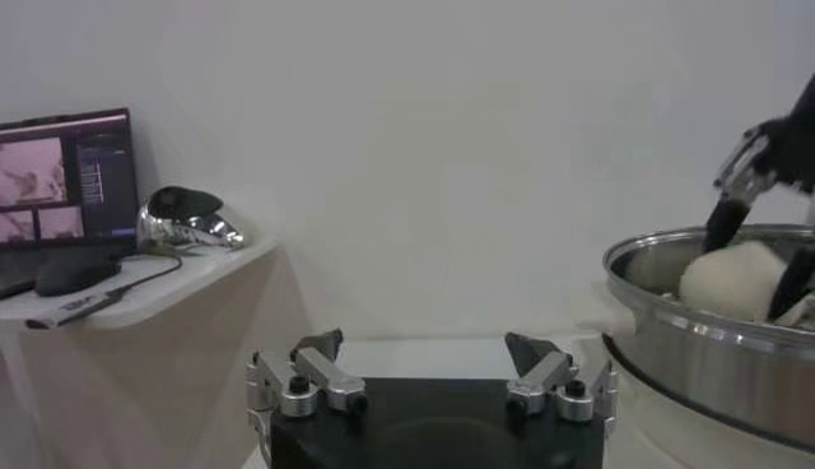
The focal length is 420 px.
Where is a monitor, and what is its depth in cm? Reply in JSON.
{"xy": [68, 171], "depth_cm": 77.2}
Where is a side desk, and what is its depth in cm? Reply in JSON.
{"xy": [143, 291], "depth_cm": 50.8}
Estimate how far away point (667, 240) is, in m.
0.446
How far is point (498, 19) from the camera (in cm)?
64.2
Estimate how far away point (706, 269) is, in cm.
33.7
